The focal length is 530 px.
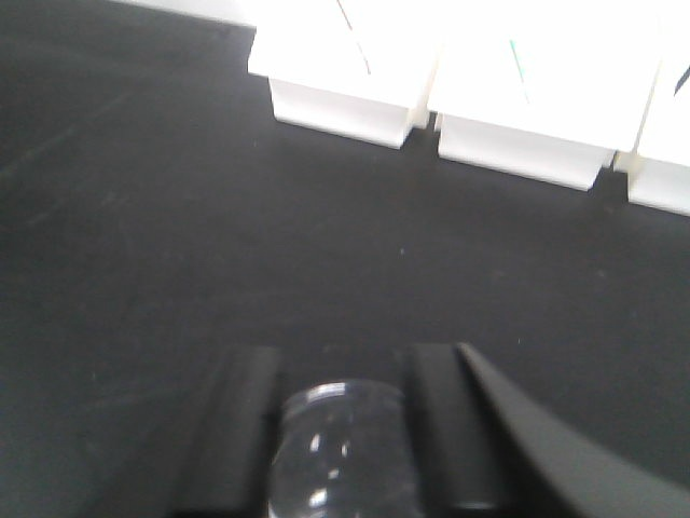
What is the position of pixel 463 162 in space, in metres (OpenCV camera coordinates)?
(0.101, -0.069, 0.463)

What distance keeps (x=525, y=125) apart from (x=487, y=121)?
0.028 metres

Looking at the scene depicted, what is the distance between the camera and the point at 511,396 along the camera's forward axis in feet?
0.287

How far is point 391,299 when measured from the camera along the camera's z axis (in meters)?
0.336

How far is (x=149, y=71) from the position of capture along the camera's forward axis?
56.7cm

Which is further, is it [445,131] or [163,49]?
[163,49]

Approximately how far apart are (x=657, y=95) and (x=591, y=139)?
0.178 feet

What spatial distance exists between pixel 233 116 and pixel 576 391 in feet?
1.223

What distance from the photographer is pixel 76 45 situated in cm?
60.6

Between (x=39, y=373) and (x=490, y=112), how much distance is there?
1.127ft

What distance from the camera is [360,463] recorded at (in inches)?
7.03

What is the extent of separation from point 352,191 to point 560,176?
0.171 m

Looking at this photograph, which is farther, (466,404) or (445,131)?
(445,131)

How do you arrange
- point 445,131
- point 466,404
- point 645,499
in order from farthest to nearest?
point 445,131
point 466,404
point 645,499

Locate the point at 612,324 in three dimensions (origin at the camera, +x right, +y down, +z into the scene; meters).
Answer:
(0.164, 0.051, 0.331)

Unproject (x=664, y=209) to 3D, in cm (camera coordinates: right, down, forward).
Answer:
(25.0, -2.5, 42.2)

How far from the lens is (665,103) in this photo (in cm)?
38.1

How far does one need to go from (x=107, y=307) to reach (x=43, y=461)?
0.311 feet

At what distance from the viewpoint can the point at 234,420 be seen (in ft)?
0.277

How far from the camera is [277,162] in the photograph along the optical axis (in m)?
0.448

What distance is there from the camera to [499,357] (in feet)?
1.008

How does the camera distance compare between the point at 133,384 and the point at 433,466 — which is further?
the point at 133,384

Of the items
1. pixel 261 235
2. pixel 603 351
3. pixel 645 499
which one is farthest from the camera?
pixel 261 235
